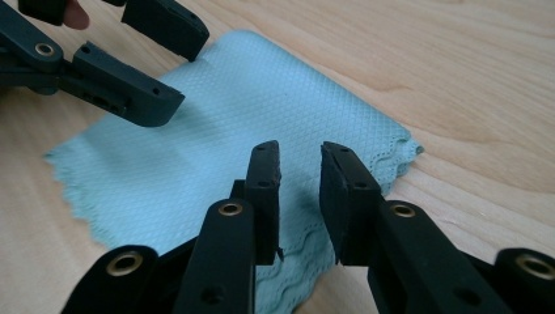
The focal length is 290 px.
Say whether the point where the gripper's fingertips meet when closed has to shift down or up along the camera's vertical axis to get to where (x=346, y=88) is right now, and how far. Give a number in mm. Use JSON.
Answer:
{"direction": "up", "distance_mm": 46}

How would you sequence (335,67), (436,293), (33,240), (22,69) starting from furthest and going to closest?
(335,67) > (33,240) > (22,69) > (436,293)

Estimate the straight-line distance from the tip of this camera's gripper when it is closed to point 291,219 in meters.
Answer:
0.019

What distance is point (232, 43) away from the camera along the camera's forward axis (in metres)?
0.172

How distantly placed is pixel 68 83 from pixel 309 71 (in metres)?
0.109

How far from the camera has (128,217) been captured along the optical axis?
0.128 m

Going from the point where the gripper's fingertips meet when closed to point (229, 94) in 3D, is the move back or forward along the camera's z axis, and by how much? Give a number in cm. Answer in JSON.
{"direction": "forward", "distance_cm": 4.2}

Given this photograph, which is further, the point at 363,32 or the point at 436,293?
the point at 363,32

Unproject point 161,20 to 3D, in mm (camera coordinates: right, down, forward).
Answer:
(-60, -71, 147)

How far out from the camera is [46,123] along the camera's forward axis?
0.164 metres

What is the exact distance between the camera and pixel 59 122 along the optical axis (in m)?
0.164

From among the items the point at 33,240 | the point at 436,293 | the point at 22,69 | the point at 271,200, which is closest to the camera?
the point at 436,293

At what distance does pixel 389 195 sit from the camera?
0.126 metres

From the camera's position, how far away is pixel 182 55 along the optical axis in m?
0.160

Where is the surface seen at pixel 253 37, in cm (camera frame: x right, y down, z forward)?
(-1.5, -7.4, 17.5)

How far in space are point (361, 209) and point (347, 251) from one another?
12 mm

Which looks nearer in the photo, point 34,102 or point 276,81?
point 276,81

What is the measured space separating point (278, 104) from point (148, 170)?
0.240 feet

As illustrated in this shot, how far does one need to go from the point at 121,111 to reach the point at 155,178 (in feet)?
0.126

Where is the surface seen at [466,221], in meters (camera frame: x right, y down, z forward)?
(0.079, 0.027, 0.118)

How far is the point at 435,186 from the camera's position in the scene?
127mm

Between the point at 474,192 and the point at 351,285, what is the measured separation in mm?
69

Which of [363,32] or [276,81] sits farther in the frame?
[363,32]

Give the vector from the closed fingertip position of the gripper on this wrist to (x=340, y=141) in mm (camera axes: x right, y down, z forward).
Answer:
(20, -13, 15)

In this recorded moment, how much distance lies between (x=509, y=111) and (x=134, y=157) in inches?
7.65

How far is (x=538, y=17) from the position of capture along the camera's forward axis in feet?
0.602

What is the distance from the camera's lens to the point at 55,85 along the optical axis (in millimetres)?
103
